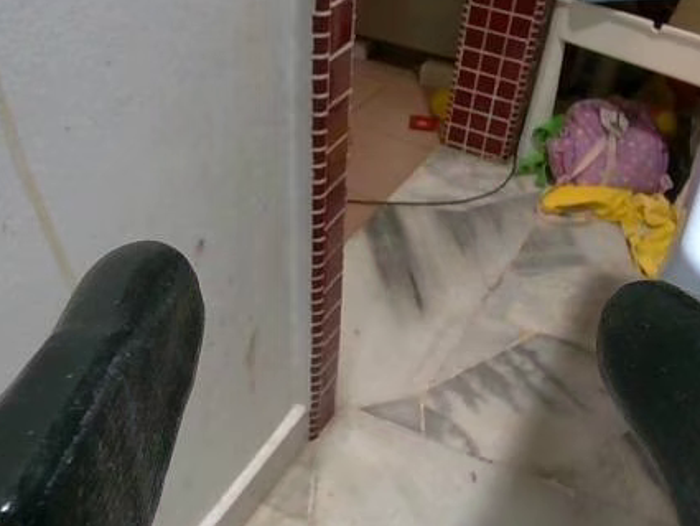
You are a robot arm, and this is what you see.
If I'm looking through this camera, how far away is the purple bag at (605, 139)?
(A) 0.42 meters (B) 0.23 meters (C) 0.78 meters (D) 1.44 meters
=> D
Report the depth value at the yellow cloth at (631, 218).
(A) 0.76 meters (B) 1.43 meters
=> B
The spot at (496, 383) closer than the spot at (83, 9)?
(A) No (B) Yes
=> A
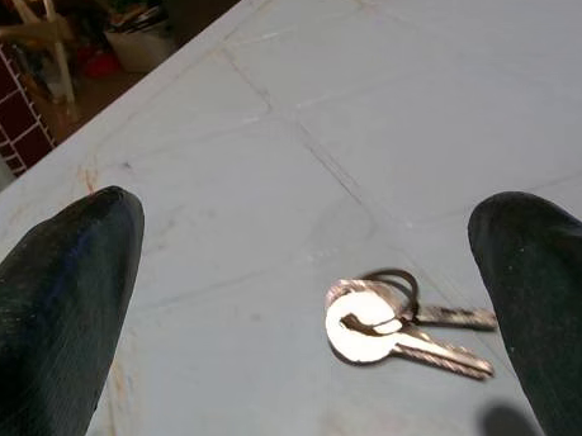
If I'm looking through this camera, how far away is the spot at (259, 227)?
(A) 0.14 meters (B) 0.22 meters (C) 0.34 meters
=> B
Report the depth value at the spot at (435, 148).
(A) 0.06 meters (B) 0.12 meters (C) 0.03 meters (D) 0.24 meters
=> D
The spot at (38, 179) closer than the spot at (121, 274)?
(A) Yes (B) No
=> B
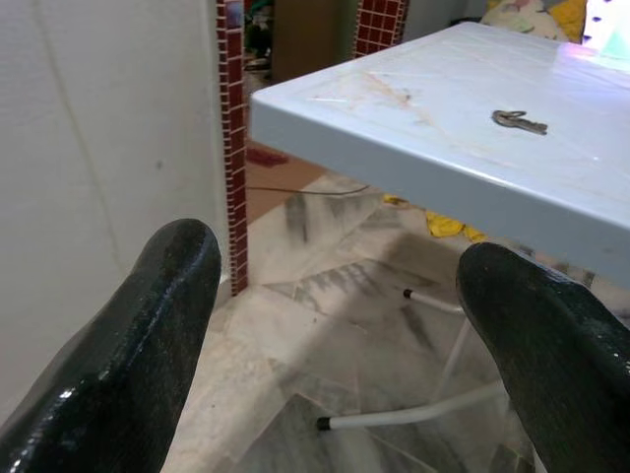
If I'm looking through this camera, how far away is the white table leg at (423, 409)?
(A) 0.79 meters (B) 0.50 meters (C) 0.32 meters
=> A
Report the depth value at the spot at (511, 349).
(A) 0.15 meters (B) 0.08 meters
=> B
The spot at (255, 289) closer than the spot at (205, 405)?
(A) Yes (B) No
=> B
